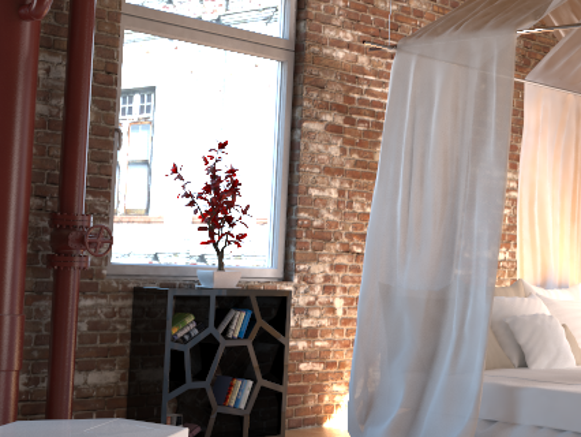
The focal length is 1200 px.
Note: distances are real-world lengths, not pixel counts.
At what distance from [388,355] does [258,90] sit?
2086 mm

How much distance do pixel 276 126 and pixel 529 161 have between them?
156 cm

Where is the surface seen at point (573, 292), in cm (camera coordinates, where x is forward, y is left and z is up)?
(704, -168, -45)

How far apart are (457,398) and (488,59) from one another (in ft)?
5.16

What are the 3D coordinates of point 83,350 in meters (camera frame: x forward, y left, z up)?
(6.38, 1.02, -0.67)

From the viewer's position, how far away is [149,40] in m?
6.74

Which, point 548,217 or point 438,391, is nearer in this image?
point 438,391

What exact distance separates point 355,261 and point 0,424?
266 cm

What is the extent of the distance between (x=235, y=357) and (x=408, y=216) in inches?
60.6

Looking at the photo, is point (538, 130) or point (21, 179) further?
point (538, 130)

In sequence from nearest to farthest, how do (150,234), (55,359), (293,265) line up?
(55,359), (150,234), (293,265)

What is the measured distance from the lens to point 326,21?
7.49 metres

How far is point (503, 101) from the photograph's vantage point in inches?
214

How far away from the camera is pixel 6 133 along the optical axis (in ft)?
18.9

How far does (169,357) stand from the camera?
6.35m

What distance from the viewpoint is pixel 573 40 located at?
6.53 m

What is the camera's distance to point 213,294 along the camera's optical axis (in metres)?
6.54

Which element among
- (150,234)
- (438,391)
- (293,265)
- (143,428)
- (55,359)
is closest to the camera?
(143,428)

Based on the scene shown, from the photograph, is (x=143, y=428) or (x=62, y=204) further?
(x=62, y=204)

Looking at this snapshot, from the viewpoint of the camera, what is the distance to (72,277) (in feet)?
19.8

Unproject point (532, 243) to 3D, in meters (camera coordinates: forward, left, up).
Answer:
(6.84, -1.39, -0.15)

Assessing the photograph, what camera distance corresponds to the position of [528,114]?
6801 millimetres

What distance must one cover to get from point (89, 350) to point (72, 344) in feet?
1.19
